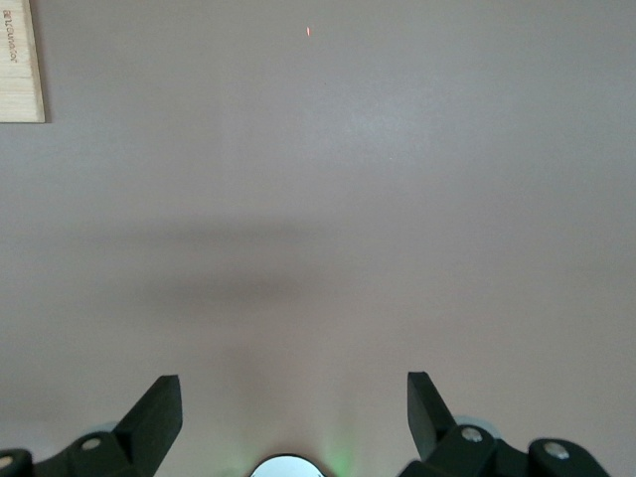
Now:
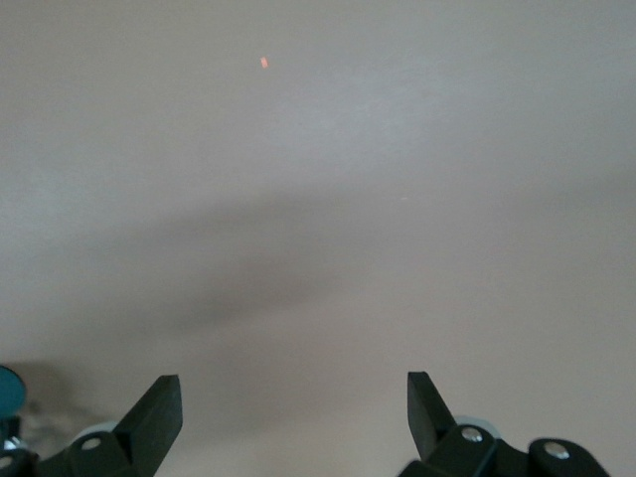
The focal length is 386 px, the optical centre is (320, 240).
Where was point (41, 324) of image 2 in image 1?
[93, 196]
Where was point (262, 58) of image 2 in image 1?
[313, 25]
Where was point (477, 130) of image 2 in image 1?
[461, 116]
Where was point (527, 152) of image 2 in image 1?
[495, 141]
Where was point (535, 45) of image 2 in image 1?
[516, 61]
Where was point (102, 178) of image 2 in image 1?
[170, 90]
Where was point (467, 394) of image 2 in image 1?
[414, 325]
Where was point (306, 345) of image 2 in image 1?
[297, 257]
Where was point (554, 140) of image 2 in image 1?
[517, 136]
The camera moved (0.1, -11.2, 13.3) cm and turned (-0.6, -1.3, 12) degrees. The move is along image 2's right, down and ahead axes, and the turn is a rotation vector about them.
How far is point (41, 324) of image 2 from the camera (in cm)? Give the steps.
Match in image 1: (93, 196)
Lens distortion: small
Without the rotation = (93, 196) rotated by (0.6, 1.3, -12) degrees = (100, 239)
Parallax in y = 239 − 324 = -85 px
Pixels from centre = 239 − 240 = -1 px
Depth = (focal length × move down − pixels from centre × move ahead) / parallax = (386 × (-11.2) − (-1) × 13.3) / (-85) = (-4323.2 − (-13.3)) / (-85) = -4309.9 / (-85) = 50.7 cm
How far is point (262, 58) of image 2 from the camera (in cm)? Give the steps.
Match in image 1: (313, 25)
Lens distortion: small
Without the rotation = (313, 25) rotated by (0.6, 1.3, -12) degrees = (277, 25)
Parallax in y = 25 − 58 = -33 px
Pixels from centre = 25 − 240 = -215 px
Depth = (focal length × move down − pixels from centre × move ahead) / parallax = (386 × (-11.2) − (-215) × 13.3) / (-33) = (-4323.2 − (-2859.5)) / (-33) = -1463.7 / (-33) = 44.4 cm
